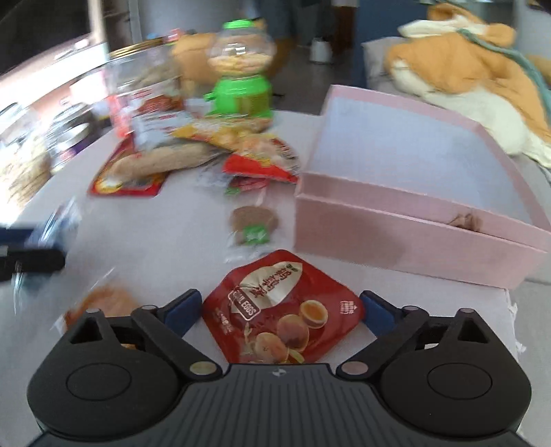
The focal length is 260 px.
Query: Please compute the straight-line distance between the surface at 239,184 and the surface at 365,40. Roughly is fine.
Result: 137 centimeters.
Query: What's the distance to the surface at 107,262 from the camera position? Roughly is fine.
Result: 17 centimeters.
Query: Let me know the depth of the surface at 239,184. Roughly is fine.
Result: 21 centimeters.
Query: Estimate how far from the lens the surface at 365,40 is. Roughly is fine.
Result: 103 centimeters.
